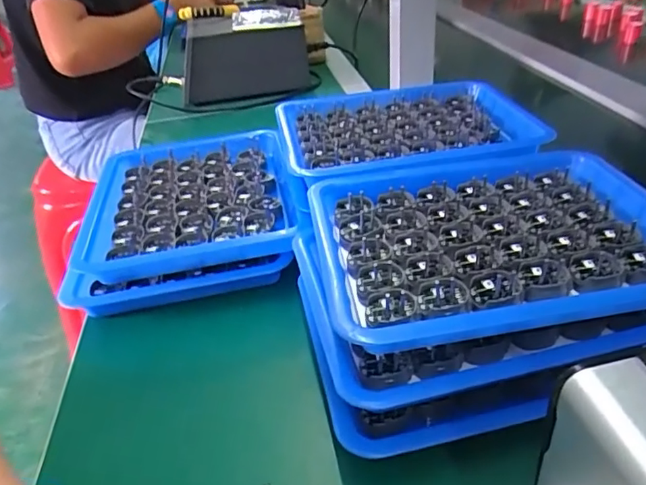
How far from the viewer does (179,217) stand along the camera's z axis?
1.471 feet

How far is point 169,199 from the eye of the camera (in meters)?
0.478

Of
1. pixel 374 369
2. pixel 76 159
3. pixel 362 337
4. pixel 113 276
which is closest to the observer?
pixel 362 337

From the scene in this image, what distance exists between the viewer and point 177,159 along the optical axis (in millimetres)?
536

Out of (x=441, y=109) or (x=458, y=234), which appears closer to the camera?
(x=458, y=234)

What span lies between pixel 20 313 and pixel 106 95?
0.835 metres

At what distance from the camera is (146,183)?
509 millimetres

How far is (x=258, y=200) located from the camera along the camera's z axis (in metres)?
0.451

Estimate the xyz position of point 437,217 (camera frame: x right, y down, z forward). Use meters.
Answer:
(0.077, -0.017, 0.352)

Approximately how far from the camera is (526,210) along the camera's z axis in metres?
0.344

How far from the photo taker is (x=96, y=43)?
890 mm

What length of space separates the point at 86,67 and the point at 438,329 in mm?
836

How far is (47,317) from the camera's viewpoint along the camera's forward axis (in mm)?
1532

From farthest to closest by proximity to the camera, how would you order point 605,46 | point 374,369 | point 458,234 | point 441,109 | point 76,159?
point 76,159 → point 605,46 → point 441,109 → point 458,234 → point 374,369

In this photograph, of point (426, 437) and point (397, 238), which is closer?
point (426, 437)

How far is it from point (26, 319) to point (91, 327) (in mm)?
1323

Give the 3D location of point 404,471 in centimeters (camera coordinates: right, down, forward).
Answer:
(4.3, 12.0, 27.7)

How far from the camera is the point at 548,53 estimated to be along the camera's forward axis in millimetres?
951

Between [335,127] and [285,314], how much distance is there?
18.5cm

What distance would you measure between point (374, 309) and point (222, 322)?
0.543 feet

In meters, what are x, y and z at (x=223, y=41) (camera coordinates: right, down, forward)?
(-0.142, -0.288, 0.778)

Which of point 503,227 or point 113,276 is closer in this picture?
point 503,227

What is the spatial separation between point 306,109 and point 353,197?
0.185 meters
